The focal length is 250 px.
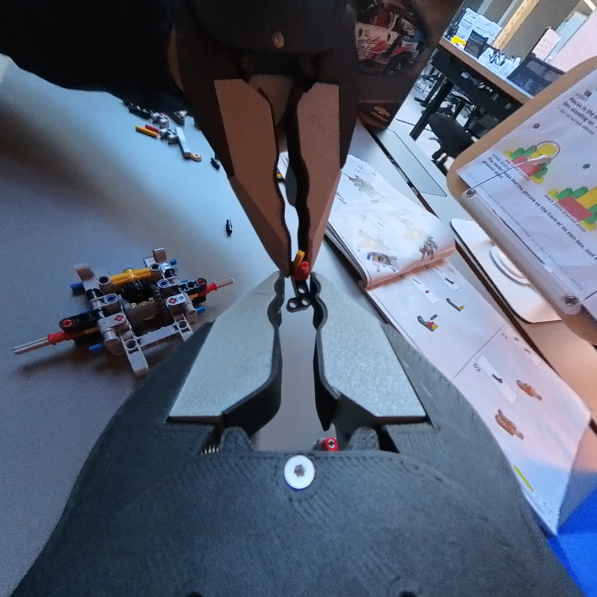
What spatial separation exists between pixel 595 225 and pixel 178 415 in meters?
0.480

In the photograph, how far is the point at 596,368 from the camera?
38.6 centimetres

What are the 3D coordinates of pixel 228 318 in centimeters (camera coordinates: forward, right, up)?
(9.7, -2.7, -0.8)

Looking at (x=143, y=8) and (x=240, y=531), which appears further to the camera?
(x=143, y=8)

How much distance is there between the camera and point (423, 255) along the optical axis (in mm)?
333

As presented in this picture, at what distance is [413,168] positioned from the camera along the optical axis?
566 millimetres

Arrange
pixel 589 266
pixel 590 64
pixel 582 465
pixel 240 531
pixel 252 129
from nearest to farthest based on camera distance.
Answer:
1. pixel 240 531
2. pixel 252 129
3. pixel 582 465
4. pixel 589 266
5. pixel 590 64

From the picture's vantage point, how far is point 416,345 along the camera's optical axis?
0.268 meters

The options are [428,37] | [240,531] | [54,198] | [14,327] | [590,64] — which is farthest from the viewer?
[428,37]

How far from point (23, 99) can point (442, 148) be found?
8.248 ft

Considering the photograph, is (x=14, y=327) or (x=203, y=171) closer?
(x=14, y=327)

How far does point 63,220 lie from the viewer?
0.208 m

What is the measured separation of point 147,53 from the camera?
17.5 centimetres

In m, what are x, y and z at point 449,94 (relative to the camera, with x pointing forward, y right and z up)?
(2.077, 1.251, 1.683)

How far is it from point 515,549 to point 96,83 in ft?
1.073

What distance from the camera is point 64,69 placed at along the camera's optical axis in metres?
0.191

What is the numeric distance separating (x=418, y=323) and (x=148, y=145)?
374 millimetres

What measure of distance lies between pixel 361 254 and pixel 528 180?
0.275 metres

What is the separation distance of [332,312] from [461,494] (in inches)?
2.56

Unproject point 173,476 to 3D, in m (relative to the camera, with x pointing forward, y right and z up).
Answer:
(0.049, -0.024, -0.034)

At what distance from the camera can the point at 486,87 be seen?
5.071 feet

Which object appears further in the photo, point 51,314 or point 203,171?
point 203,171

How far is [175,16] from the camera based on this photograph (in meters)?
0.107
